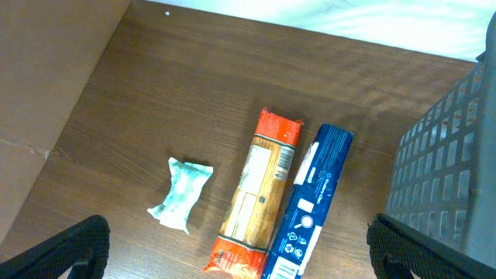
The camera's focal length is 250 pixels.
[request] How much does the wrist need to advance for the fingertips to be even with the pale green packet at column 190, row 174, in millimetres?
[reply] approximately 305 millimetres
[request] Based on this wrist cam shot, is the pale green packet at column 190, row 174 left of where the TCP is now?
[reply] yes
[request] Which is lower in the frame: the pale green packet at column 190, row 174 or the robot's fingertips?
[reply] the robot's fingertips
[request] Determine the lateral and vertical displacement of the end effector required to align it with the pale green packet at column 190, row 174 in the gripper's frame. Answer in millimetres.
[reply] left 104 millimetres, down 182 millimetres
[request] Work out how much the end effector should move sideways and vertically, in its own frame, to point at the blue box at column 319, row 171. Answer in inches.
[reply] right 4.3 inches, down 5.6 inches
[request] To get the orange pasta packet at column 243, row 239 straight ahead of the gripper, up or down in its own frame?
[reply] down
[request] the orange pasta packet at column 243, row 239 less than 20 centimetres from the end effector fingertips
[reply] no
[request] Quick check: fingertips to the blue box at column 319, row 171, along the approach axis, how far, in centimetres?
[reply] approximately 25.8 centimetres
